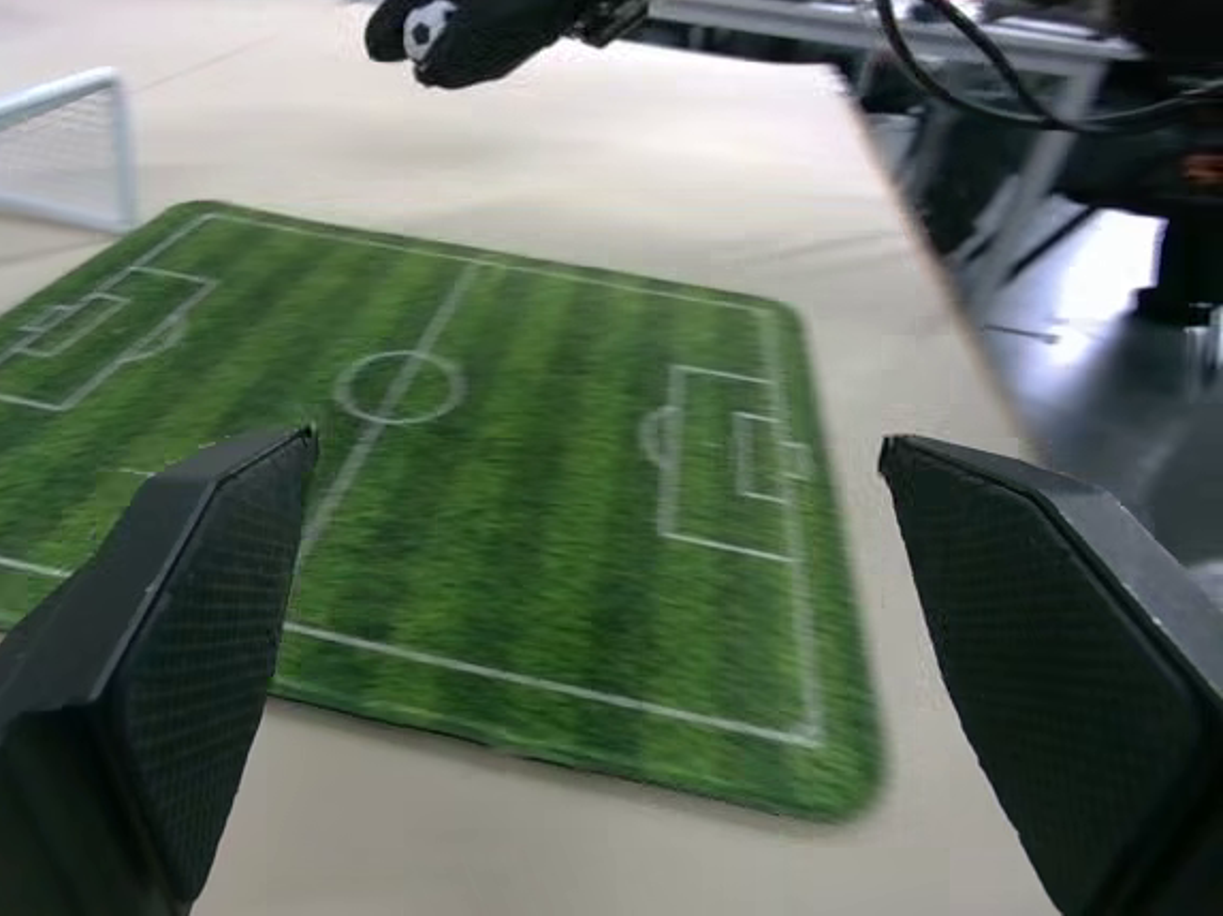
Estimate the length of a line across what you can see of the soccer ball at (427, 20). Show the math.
Physical span ≈ 2.0 cm
Edge pixels: (406, 52), (441, 1)
Span in pixels = √((441 - 406)² + (52 - 1)²) = 62 px
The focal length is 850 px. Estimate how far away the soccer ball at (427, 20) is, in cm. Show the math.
Depth = focal length × physical span / span in pixels = 850 × 2.0 / 62 = 27.4 cm
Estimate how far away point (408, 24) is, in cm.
28.3
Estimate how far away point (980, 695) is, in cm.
8.2
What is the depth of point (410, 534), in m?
0.18
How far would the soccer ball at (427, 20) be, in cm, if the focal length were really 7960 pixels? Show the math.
Depth = focal length × physical span / span in pixels = 7960 × 2.0 / 62 = 256.8 cm
